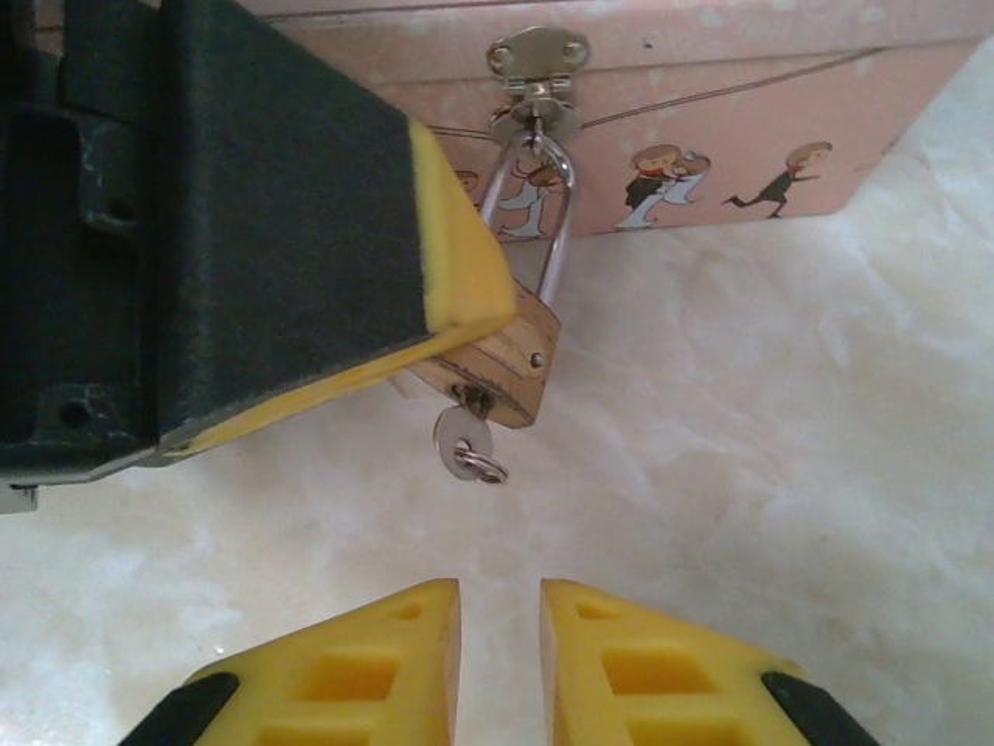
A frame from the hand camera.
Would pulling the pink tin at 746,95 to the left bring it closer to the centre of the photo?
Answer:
yes
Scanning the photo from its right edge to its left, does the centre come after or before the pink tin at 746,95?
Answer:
after
